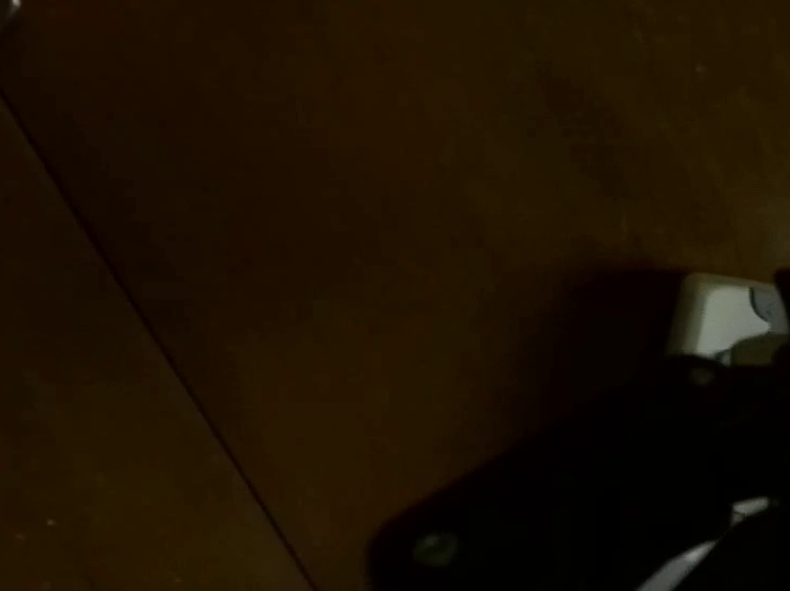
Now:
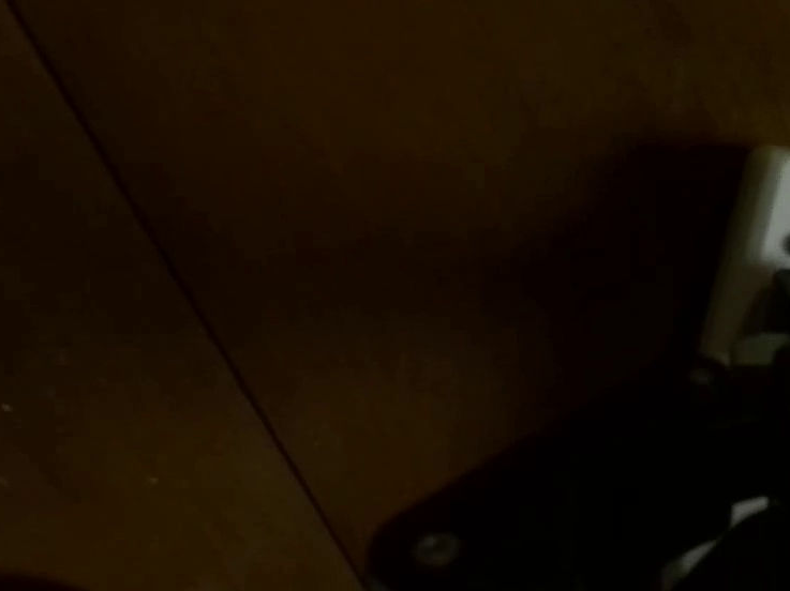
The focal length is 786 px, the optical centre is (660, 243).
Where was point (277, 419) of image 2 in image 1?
[285, 524]
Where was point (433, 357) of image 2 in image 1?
[420, 466]
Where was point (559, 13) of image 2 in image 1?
[521, 180]
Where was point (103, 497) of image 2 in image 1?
out of view
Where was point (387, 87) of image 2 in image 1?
[378, 244]
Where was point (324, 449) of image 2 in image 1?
[326, 548]
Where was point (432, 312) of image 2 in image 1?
[418, 429]
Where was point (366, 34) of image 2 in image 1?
[359, 202]
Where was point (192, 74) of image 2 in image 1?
[213, 239]
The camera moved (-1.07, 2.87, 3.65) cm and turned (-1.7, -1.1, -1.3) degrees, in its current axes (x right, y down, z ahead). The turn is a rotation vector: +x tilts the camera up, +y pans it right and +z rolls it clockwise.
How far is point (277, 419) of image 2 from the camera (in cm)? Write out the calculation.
Same point in image 1: (285, 524)
Lens distortion: small
Corrected for the turn = (285, 524) rotated by (1.7, 1.1, 1.3) degrees = (301, 487)
Disparity in y = 487 - 419 = 68 px
Pixels from centre = 487 - 243 = 244 px
Depth = (focal length * move down - pixels from centre * move ahead) / disparity = (786 * 2.87 - 244 * 3.65) / 68 = (2255.82 - 890.6) / 68 = 1365.22 / 68 = 20.1 cm
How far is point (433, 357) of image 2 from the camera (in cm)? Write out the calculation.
Same point in image 1: (420, 466)
Lens distortion: small
Corrected for the turn = (420, 466) rotated by (1.7, 1.1, 1.3) degrees = (434, 435)
Disparity in y = 435 - 357 = 78 px
Pixels from centre = 435 - 243 = 192 px
Depth = (focal length * move down - pixels from centre * move ahead) / disparity = (786 * 2.87 - 192 * 3.65) / 78 = (2255.82 - 700.8) / 78 = 1555.02 / 78 = 19.9 cm
